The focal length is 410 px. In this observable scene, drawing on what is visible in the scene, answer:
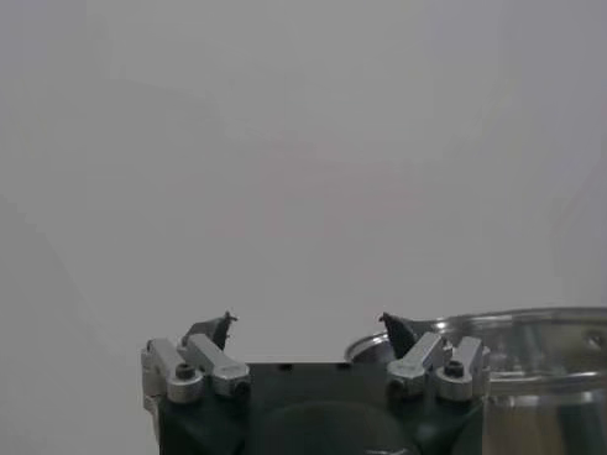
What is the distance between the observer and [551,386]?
249 mm

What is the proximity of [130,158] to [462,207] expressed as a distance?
1.790 ft

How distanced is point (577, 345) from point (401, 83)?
45.6 cm

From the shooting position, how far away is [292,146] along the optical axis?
0.643m

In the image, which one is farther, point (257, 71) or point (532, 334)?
point (257, 71)

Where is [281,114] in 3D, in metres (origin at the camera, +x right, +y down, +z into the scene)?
(-0.036, -0.178, 0.640)

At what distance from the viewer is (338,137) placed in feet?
2.164

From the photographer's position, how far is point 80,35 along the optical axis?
57.4cm

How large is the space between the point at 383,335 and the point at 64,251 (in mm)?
454

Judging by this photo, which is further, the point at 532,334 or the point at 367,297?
the point at 367,297

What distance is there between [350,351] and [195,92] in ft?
1.431

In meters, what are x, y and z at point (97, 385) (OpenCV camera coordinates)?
(-0.299, 0.228, 0.571)

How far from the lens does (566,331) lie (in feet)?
1.522

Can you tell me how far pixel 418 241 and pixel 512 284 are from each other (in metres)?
0.190

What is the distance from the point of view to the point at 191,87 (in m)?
0.609

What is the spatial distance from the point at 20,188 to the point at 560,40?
933 millimetres

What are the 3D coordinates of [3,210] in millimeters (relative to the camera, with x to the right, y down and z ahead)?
(-422, -23, 548)

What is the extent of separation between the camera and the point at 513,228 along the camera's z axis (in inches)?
28.66

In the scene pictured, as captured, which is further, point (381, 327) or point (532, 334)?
point (381, 327)

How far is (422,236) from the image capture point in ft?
2.263

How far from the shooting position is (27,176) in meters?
0.556
